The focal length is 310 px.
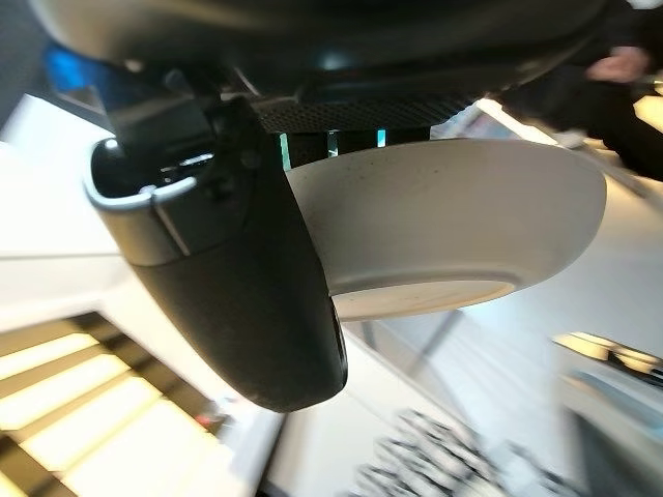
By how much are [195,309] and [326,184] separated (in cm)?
4.3

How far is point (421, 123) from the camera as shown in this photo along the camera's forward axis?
7.2 centimetres

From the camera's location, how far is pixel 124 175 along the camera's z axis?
0.192 feet

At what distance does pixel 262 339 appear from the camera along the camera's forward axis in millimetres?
77

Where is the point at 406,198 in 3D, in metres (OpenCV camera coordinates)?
(0.019, -0.015, 0.079)

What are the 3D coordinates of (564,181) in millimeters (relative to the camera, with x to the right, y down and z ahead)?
(66, -22, 88)

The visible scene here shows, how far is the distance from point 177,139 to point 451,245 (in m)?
0.069

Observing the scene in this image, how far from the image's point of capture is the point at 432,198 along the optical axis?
0.262ft

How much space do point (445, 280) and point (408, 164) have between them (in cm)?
3.9

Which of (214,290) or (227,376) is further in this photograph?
(227,376)

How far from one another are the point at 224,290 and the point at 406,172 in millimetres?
51

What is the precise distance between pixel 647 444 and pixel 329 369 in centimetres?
33.6

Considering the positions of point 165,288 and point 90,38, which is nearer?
point 90,38

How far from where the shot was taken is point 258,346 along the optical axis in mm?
79

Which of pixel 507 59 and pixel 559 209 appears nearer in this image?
pixel 507 59

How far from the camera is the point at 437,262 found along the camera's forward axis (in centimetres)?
8.7

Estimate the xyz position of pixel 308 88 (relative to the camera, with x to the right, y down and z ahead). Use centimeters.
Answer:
(-0.4, -2.8, 5.2)

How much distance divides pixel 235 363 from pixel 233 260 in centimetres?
3.8

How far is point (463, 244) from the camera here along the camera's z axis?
87 millimetres

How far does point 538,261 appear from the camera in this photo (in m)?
0.100

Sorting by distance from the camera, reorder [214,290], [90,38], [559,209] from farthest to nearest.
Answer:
[559,209] > [214,290] > [90,38]

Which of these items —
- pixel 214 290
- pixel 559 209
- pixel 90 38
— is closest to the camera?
pixel 90 38

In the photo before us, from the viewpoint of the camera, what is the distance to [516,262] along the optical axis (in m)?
0.096
